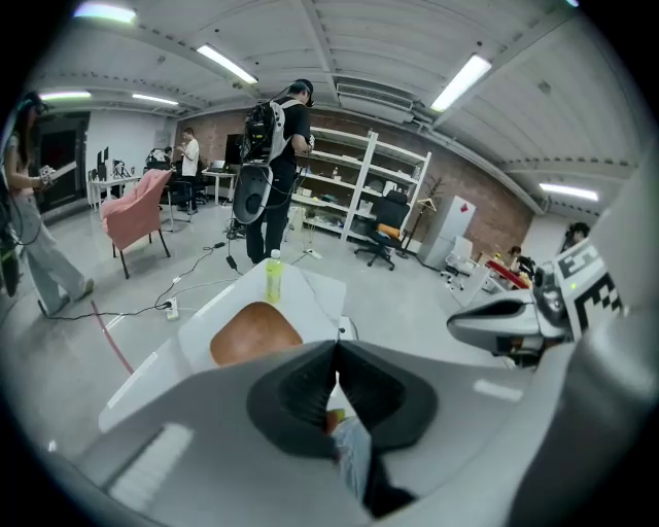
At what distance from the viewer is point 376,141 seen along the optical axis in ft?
6.953

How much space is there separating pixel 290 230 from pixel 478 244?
14.085 feet

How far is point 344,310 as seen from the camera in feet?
4.291

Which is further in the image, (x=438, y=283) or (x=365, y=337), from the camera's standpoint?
(x=438, y=283)

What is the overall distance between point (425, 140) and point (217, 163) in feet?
15.891

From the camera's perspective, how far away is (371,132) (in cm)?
208.8

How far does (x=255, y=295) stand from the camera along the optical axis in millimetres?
600

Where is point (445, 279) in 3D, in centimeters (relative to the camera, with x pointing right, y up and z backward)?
(212.7, -33.4, -261.1)

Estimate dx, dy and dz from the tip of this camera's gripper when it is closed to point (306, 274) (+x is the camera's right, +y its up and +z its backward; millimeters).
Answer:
(-164, -14, -736)

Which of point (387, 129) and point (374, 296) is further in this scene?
point (387, 129)

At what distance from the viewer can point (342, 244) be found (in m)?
2.703

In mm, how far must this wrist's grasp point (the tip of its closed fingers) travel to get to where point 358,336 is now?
1135

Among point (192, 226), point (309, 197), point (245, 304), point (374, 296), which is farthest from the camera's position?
point (309, 197)

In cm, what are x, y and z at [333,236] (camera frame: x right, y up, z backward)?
(-2.9, 49.9, -294.1)

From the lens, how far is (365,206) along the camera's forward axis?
2831 millimetres

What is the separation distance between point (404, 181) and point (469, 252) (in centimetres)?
187.4

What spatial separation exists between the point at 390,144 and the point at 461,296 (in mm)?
3120

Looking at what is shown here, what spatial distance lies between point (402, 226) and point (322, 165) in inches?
80.42

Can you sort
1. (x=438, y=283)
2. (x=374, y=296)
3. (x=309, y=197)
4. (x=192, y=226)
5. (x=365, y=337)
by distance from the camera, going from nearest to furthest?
(x=365, y=337), (x=374, y=296), (x=192, y=226), (x=438, y=283), (x=309, y=197)

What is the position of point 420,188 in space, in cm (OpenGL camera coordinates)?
(178.0, 152.3, -280.4)

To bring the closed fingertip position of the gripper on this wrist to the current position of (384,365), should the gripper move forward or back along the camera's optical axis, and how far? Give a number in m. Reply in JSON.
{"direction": "back", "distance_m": 0.039}

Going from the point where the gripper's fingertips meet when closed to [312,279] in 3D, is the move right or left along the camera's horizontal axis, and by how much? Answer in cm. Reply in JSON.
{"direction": "left", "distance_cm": 12.6}

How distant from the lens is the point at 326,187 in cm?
304.3

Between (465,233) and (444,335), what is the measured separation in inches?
115.73

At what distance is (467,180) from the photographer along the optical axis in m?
2.506

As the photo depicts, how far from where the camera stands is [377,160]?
272.6 centimetres

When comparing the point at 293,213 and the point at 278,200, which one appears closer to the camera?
the point at 278,200
